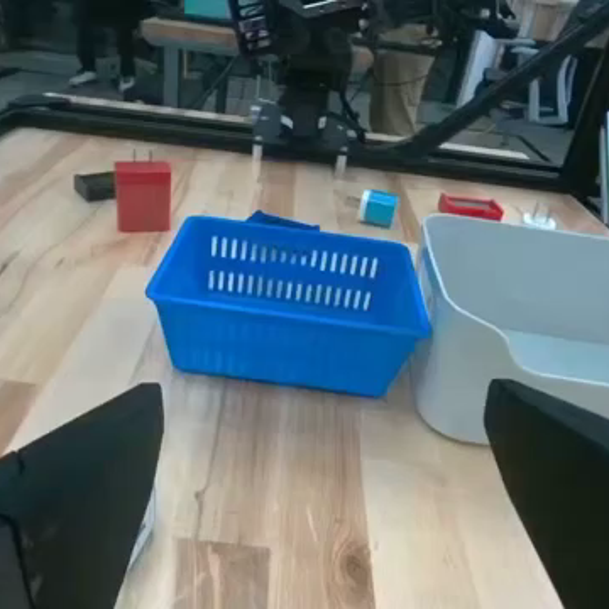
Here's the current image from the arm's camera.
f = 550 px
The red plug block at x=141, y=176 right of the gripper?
No.
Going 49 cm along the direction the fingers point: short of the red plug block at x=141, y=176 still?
No.
